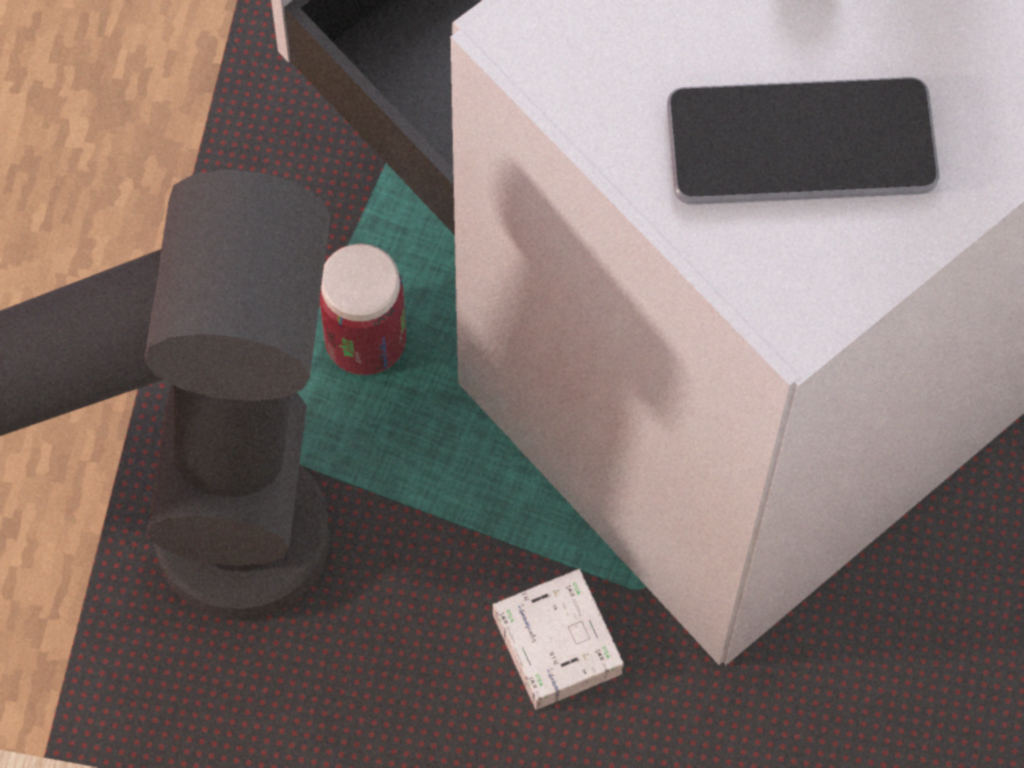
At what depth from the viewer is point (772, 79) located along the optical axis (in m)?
1.743

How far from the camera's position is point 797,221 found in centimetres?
170.6

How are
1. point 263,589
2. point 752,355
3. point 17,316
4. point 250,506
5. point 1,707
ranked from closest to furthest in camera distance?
1. point 752,355
2. point 17,316
3. point 250,506
4. point 263,589
5. point 1,707

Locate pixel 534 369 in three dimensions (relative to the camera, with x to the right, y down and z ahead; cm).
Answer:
(1.6, -1.0, 206.1)

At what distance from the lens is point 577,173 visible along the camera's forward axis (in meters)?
1.725

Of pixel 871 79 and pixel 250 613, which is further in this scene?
pixel 250 613

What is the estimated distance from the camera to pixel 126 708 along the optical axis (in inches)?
84.66

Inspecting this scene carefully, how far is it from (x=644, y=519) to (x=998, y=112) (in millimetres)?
475

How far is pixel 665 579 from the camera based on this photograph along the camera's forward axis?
2.135 metres

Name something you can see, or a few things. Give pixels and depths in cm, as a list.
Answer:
- jar (363, 309): 215.0 cm

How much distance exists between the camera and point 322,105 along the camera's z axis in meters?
2.349

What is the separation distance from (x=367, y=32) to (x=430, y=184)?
0.517 feet

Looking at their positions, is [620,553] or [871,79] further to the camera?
[620,553]

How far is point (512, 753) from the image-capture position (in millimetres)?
2139

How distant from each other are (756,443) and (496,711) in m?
0.459

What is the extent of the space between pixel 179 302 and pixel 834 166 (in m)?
0.399

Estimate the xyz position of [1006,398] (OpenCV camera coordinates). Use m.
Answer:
(0.370, 0.011, 2.150)

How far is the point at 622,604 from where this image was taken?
7.170ft
